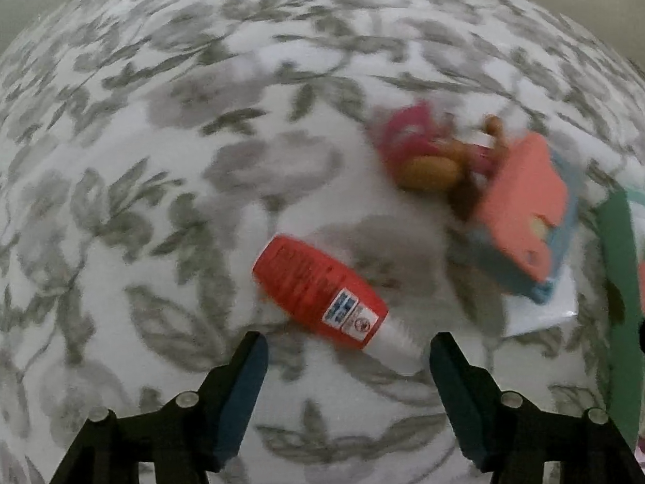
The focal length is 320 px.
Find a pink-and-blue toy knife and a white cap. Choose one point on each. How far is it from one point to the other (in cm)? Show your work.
Pink-and-blue toy knife: at (526, 217), depth ~ 9.9 cm
White cap: at (396, 345), depth ~ 11.9 cm
Offset across the image ~ 6.6 cm
Depth offset = 11.9 - 9.9 = 2.0 cm
Distance = sqrt(offset across the image**2 + depth offset**2) = sqrt(6.6**2 + 2.0**2) = 6.9 cm
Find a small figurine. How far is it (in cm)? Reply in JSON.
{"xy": [429, 149], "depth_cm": 12.2}
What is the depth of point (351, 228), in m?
0.14
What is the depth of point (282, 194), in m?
0.14
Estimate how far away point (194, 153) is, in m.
0.15
